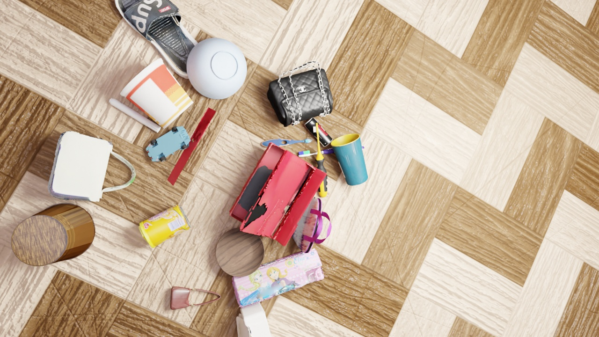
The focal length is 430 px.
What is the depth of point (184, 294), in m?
1.036
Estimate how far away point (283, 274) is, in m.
1.048
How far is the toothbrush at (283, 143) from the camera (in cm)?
111.9
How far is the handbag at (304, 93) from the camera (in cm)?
107.6
